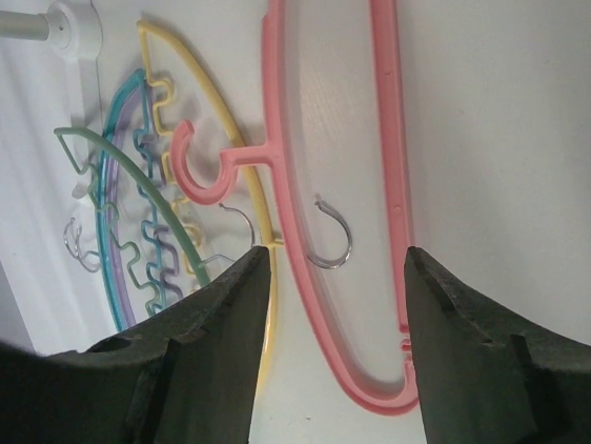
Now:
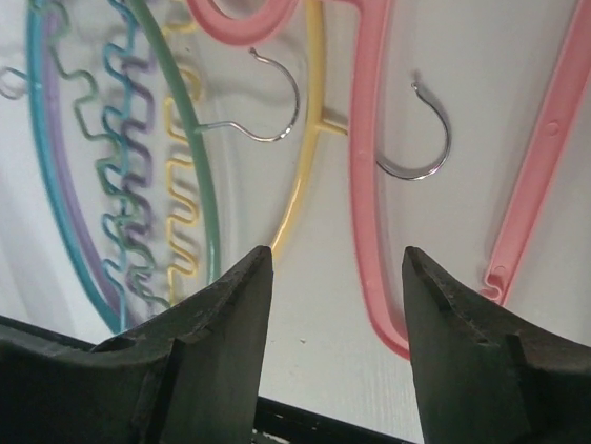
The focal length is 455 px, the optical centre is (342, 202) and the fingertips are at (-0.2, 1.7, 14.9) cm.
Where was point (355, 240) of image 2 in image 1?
[311, 321]
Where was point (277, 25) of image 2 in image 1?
[229, 185]
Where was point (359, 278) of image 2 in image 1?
[321, 350]
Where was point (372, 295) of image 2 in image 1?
[335, 362]
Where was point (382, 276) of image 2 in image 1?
[337, 346]
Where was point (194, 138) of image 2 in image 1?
[198, 270]
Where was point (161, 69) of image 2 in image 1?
[171, 228]
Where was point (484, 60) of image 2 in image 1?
[350, 179]
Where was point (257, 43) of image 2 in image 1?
[221, 199]
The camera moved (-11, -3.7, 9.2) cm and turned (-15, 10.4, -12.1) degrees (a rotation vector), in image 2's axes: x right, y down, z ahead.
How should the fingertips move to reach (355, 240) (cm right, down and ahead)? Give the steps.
In image 1: (311, 321)
Lens distortion: small
Corrected for the turn = (311, 321) rotated by (15, -10.4, 12.1) degrees = (216, 184)
Disparity in x = 216 - 355 = -139 px
Pixels from centre = 216 - 342 = -126 px
Depth = (focal length · move right - pixels from centre · move ahead) / disparity = (455 · (-11) - (-126) · 9.2) / (-139) = (-5005 - (-1159.2)) / (-139) = -3845.8 / (-139) = 27.7 cm
Right of the camera = (x - centre x) · depth / focal length = (355 - 342) · 27.7 / 455 = 0.8 cm
Down from the camera = (y - centre y) · depth / focal length = (240 - 202) · 27.7 / 455 = 2.3 cm
From the fingertips = (right, down, depth) - fingertips = (0.8, 2.3, 27.7) - (-0.2, 1.7, 14.9) = (1.0, 0.6, 12.8) cm
Is that point where the fingertips would close? no
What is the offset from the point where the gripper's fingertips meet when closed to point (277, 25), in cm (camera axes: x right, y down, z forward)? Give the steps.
In image 1: (229, 185)
Lens distortion: small
Corrected for the turn = (229, 185) rotated by (15, -10.4, 12.1) degrees = (148, 21)
Disparity in x = 148 - 277 = -129 px
Pixels from centre = 148 - 342 = -194 px
Depth = (focal length · move right - pixels from centre · move ahead) / disparity = (455 · (-11) - (-194) · 9.2) / (-129) = (-5005 - (-1784.8)) / (-129) = -3220.2 / (-129) = 25.0 cm
Right of the camera = (x - centre x) · depth / focal length = (277 - 342) · 25.0 / 455 = -3.6 cm
Down from the camera = (y - centre y) · depth / focal length = (25 - 202) · 25.0 / 455 = -9.7 cm
From the fingertips = (right, down, depth) - fingertips = (-3.6, -9.7, 25.0) - (-0.2, 1.7, 14.9) = (-3.4, -11.4, 10.1) cm
Is that point where the fingertips would close? no
